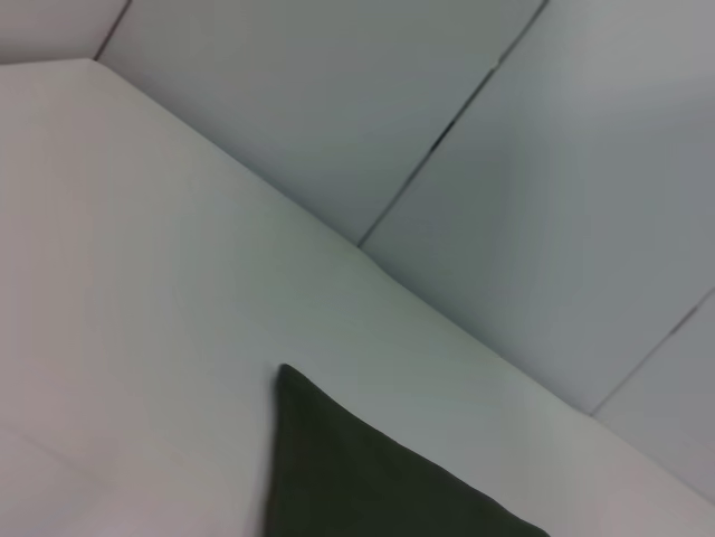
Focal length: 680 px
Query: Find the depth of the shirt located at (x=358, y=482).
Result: 40.4 centimeters
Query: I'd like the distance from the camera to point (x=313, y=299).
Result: 60.4 centimeters
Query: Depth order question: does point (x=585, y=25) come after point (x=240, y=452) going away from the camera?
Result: yes
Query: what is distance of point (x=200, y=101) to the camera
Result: 80.2 centimeters
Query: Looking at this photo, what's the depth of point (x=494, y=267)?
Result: 84.6 centimeters
